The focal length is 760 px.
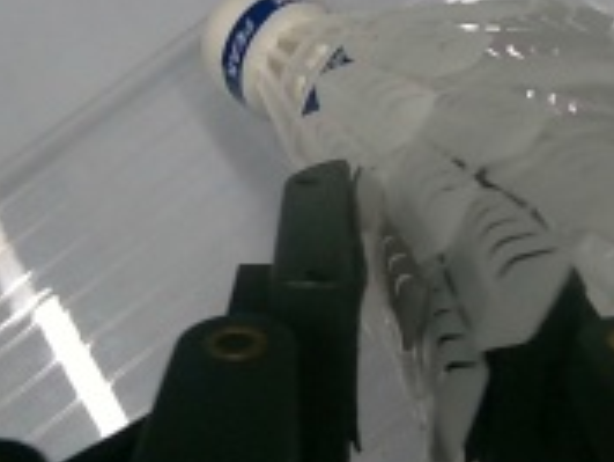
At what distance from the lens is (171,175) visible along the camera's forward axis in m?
0.178

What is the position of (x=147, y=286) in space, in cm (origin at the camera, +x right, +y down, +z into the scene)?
(-3.5, 1.2, 17.0)

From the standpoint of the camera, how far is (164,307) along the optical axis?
0.551 feet

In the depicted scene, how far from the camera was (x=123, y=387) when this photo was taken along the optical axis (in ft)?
0.541

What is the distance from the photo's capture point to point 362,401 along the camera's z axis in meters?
0.152

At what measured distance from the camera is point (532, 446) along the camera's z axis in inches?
3.03

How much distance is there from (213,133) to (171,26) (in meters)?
0.034

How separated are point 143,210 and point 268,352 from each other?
11.1cm

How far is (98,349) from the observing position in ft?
0.553

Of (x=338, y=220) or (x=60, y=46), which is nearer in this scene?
(x=338, y=220)

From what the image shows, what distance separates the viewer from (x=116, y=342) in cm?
16.8

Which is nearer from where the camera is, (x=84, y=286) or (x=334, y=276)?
(x=334, y=276)

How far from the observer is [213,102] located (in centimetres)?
18.1

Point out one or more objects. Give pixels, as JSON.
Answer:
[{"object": "shuttlecock", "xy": [504, 140]}]

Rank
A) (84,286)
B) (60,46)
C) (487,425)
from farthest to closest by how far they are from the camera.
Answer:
(60,46)
(84,286)
(487,425)

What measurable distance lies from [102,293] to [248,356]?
108 millimetres

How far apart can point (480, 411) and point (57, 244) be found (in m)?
0.127

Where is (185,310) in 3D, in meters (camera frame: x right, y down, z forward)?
(-0.026, 0.017, 0.167)
